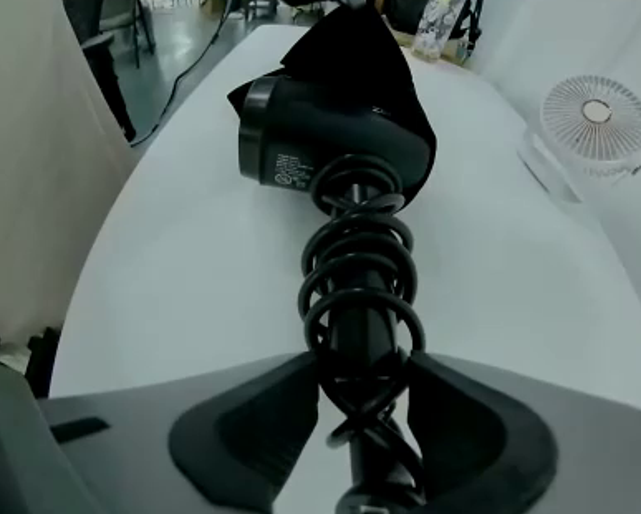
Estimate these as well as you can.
From the camera's viewpoint, the closer of point [403, 213] and point [209, 339] is point [209, 339].
The depth of point [471, 208] is 8.5 inches.
Point [270, 339] has a depth from the camera of 5.5 inches.
Going straight from point [491, 93] to point [270, 339] covers 26.7 inches.
The distance of point [209, 339] from point [221, 267] is about 1.7 inches.
